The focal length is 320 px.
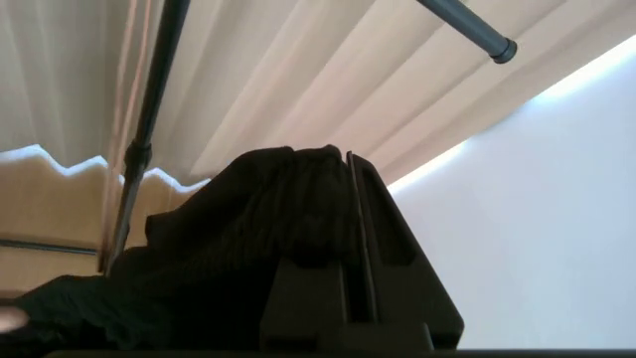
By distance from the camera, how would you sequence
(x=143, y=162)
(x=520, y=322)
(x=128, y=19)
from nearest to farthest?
1. (x=143, y=162)
2. (x=128, y=19)
3. (x=520, y=322)

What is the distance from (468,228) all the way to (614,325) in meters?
0.402

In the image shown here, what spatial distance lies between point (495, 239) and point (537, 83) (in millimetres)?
463

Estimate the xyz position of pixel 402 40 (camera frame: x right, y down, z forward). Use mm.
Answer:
(207, -336, 762)

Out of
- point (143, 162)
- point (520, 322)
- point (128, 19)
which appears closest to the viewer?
point (143, 162)

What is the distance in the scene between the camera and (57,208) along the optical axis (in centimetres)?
99.3

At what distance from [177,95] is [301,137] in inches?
16.19

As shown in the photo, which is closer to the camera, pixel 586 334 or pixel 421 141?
pixel 586 334

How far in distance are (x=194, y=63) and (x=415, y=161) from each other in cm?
85.7

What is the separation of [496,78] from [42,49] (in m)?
1.132

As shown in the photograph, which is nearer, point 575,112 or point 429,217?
point 575,112

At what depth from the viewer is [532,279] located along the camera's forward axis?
0.878 meters

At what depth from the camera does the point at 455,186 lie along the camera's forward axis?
1.095m

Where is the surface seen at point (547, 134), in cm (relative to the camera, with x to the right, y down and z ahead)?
(64.5, -12.9, 88.8)

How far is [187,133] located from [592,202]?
118.0 cm

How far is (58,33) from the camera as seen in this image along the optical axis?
2.243 ft

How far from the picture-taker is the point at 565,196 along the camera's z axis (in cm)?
83.7

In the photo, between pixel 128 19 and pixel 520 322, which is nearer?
pixel 128 19

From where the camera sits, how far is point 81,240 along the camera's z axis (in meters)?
0.997

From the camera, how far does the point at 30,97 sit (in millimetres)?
873

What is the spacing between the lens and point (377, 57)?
0.807m

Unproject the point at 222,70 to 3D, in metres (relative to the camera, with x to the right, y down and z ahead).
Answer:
(-0.243, -0.286, 0.828)

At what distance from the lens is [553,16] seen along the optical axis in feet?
2.332
